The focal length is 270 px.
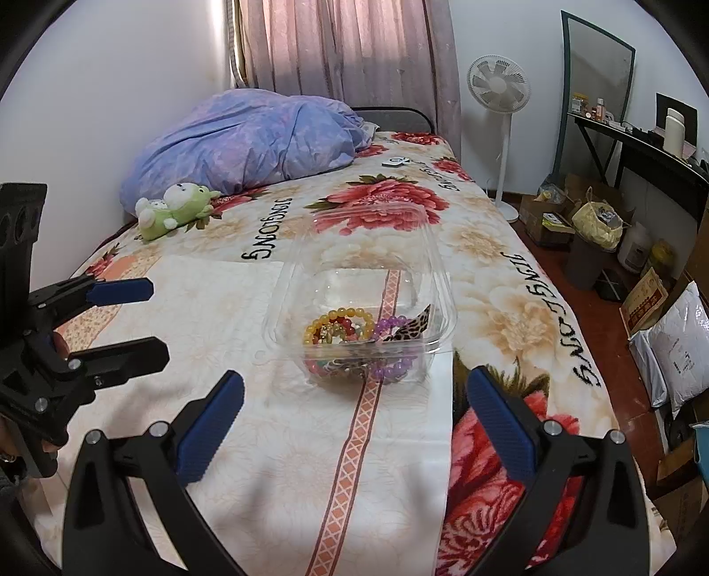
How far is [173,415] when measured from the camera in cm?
22.0

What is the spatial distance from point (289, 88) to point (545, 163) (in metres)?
1.64

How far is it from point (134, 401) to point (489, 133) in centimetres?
183.8

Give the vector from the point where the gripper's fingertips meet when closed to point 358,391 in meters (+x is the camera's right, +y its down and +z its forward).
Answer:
(0.003, 0.051, 0.106)

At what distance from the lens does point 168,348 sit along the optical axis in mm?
293

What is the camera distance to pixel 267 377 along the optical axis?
0.844 feet

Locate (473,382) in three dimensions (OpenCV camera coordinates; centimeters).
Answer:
(5.0, 3.6, 10.2)

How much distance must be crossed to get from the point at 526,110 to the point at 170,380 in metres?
1.93

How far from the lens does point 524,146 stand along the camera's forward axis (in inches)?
49.26

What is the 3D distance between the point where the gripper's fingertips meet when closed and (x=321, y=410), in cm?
11.8

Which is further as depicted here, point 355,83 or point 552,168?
point 552,168

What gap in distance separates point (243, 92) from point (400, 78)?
2.807ft

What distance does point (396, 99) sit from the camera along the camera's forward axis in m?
1.22

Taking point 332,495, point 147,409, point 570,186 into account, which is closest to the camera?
point 332,495

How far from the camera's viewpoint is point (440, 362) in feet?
0.81

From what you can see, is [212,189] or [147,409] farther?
[212,189]

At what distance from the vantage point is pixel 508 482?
0.13m

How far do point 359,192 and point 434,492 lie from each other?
58.8 cm

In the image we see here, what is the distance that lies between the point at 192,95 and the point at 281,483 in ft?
4.91

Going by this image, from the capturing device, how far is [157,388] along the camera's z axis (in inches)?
9.65

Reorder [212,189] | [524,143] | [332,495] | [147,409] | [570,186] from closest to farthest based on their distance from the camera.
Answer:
[332,495]
[147,409]
[212,189]
[570,186]
[524,143]

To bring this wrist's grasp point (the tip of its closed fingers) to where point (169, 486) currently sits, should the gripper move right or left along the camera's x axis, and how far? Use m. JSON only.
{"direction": "left", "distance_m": 0.046}

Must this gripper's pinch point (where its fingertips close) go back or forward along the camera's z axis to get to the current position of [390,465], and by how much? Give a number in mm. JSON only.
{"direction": "forward", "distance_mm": 43}

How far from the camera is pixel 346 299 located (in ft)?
1.08

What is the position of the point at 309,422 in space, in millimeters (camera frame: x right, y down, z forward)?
(-39, 109, 214)

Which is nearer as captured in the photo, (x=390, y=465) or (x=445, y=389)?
(x=390, y=465)

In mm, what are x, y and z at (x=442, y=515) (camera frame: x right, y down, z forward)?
(60, 151, 133)
